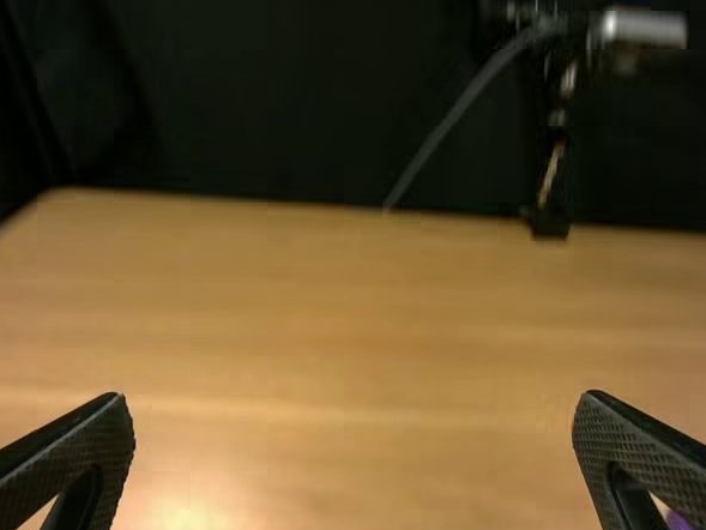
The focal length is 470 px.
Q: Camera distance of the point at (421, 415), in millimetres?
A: 374 mm
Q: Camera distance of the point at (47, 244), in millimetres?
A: 530 mm
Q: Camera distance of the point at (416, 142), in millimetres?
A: 677 mm
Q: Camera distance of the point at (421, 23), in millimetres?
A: 605 mm
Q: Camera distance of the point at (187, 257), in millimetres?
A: 533 mm
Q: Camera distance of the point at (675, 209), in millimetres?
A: 777 mm
